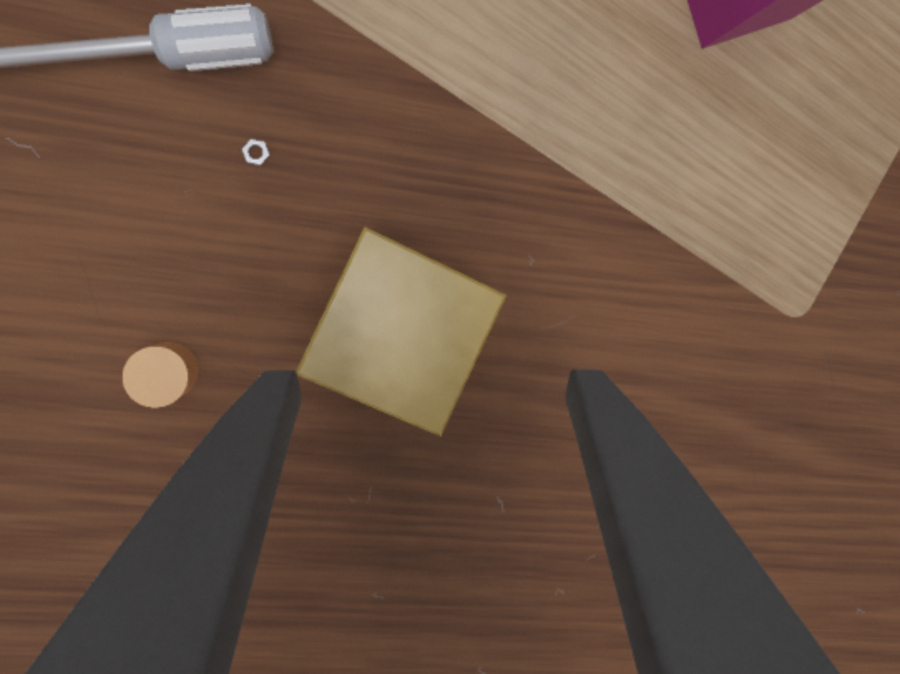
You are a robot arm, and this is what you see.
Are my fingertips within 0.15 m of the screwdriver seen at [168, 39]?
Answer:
No
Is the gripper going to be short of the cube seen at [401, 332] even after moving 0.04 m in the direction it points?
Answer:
Yes
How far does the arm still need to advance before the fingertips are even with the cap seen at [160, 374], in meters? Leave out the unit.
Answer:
0.079
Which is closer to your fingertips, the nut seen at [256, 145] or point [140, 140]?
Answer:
nut seen at [256, 145]
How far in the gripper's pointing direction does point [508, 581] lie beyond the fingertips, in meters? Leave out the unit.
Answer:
0.043
